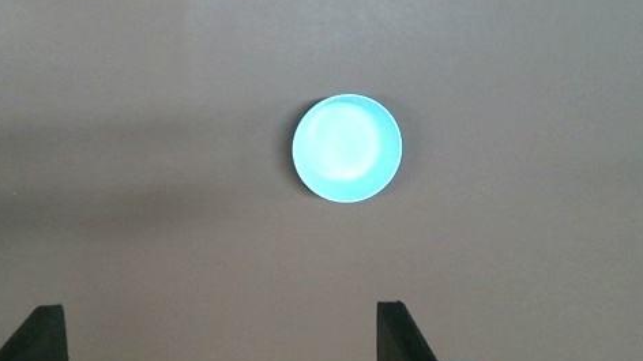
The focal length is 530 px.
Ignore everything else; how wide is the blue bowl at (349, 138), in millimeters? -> About 120 mm across.
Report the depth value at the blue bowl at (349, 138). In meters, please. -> 0.61 m.
